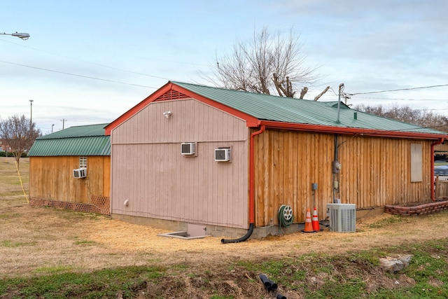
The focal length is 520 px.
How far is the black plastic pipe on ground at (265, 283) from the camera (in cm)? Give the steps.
Edges: (260, 273), (270, 291)
Actual size ~ 31.0 cm
Apparent size = sqrt((270 - 260)**2 + (291 - 273)**2) = 21 px
Distance = focal length * actual size / apparent size = 520 * 31.0 / 21 = 767.6 cm
